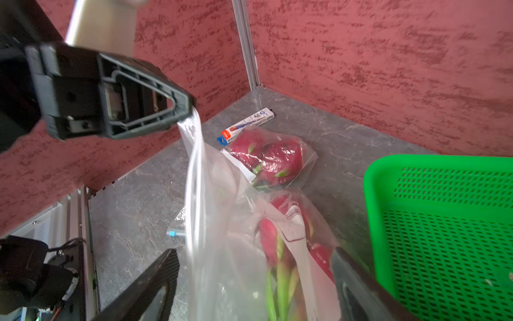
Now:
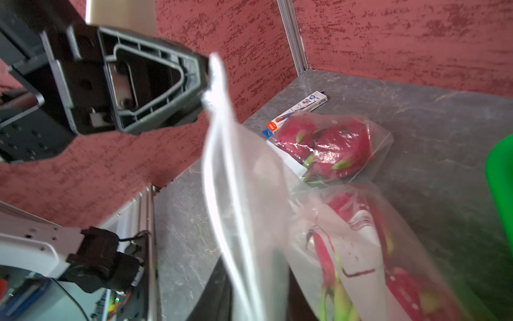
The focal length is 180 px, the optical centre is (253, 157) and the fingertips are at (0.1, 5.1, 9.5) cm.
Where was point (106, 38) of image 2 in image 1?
[105, 64]
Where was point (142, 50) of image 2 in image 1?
[139, 79]
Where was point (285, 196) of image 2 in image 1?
[236, 199]
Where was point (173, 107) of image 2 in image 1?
[163, 125]
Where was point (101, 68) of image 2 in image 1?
[96, 85]
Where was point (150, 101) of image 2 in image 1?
[141, 117]
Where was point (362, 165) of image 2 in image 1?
[296, 174]
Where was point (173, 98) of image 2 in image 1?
[163, 118]
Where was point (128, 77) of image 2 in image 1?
[120, 95]
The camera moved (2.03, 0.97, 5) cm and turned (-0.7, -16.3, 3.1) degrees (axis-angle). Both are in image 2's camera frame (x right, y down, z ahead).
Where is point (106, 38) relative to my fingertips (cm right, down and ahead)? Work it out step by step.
In image 1: (105, 64)
Lens distortion: small
Without the rotation = (105, 64) rotated by (0.7, 16.3, -3.1) degrees = (172, 82)
Shift in x = 172 - 106 = 66 px
Pixels from centre = 172 - 253 = -81 px
Depth = (focal length × move right - pixels from centre × move ahead) / shift = (180 × 2.03 - (-81) × 5) / 66 = (365.4 - (-405)) / 66 = 770.4 / 66 = 11.7 cm
Right of the camera ≈ -9.6 cm
Down from the camera ≈ -7.2 cm
From the fingertips = (right, down, depth) - fingertips = (-9.6, -7.2, 11.7) - (0.1, 5.1, 9.5) = (-9.7, -12.3, 2.2) cm
Between the fingers? no
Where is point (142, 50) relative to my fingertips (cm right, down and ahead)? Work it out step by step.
In image 1: (139, 79)
Lens distortion: small
Without the rotation = (139, 79) rotated by (0.7, 16.3, -3.1) degrees = (197, 90)
Shift in x = 197 - 142 = 55 px
Pixels from centre = 197 - 253 = -56 px
Depth = (focal length × move right - pixels from centre × move ahead) / shift = (180 × 2.03 - (-56) × 5) / 55 = (365.4 - (-280)) / 55 = 645.4 / 55 = 11.7 cm
Right of the camera ≈ -7.3 cm
Down from the camera ≈ -6.5 cm
From the fingertips = (right, down, depth) - fingertips = (-7.3, -6.5, 11.7) - (0.1, 5.1, 9.5) = (-7.4, -11.6, 2.2) cm
Between the fingers? no
